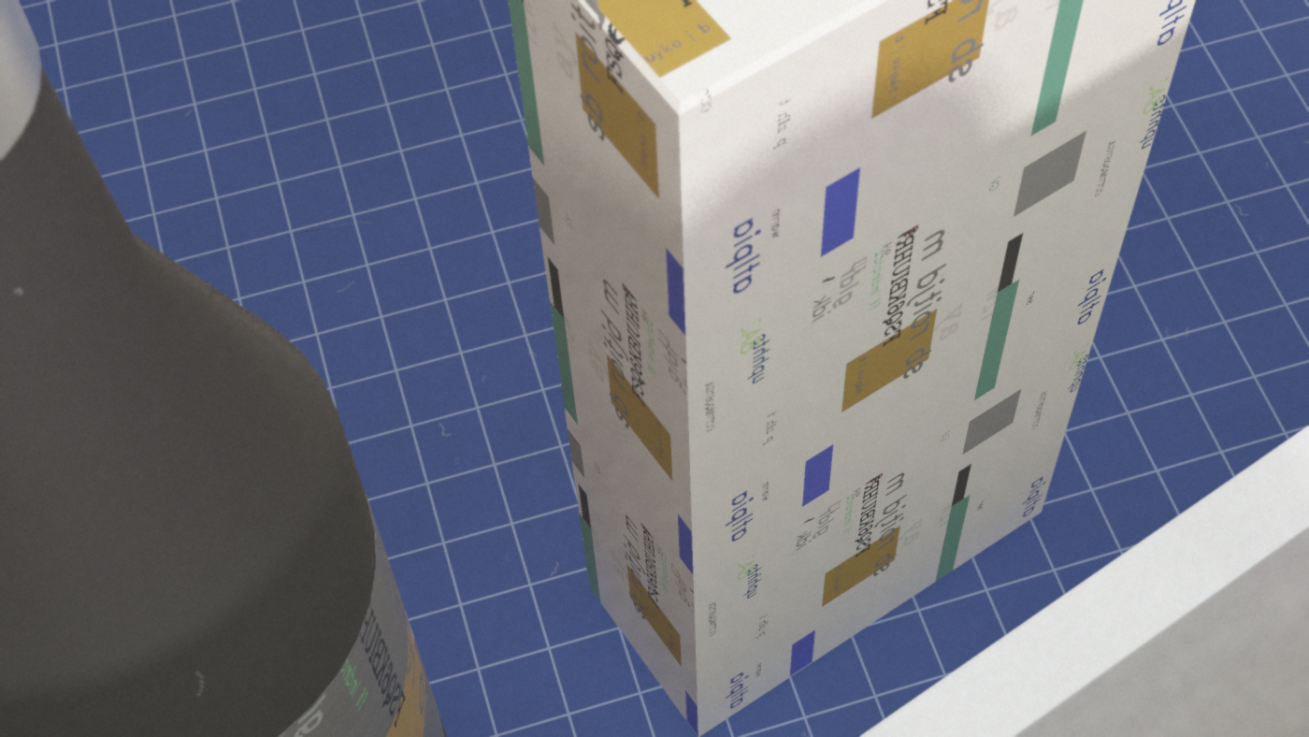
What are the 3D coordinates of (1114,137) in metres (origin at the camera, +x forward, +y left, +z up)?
(0.277, -0.065, 0.033)

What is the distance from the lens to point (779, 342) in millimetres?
263

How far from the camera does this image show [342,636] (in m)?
0.248

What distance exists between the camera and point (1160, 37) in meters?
0.263

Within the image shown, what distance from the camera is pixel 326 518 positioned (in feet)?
0.767

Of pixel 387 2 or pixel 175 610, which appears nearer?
pixel 175 610

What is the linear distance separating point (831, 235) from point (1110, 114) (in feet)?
0.163

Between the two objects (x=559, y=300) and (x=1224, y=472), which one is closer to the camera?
(x=559, y=300)

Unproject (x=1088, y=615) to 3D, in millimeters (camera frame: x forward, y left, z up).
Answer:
(193, -43, -24)

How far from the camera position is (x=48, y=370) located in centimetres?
19.2

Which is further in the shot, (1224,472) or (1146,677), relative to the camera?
(1224,472)

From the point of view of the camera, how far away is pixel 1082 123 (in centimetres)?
26.8

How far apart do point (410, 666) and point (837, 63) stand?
11.7 centimetres

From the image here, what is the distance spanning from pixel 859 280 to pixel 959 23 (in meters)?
0.045

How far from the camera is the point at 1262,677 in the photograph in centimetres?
24.7

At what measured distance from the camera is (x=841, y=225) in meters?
0.249

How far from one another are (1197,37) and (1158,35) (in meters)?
0.199

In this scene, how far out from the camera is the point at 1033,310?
30.7 cm

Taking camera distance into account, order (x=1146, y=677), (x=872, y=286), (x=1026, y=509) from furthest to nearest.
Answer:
1. (x=1026, y=509)
2. (x=872, y=286)
3. (x=1146, y=677)

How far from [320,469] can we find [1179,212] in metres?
0.249

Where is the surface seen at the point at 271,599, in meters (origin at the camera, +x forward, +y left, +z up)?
(0.227, 0.044, -0.027)

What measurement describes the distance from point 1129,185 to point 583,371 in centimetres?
8.7

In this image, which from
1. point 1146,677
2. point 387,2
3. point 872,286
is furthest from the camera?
point 387,2
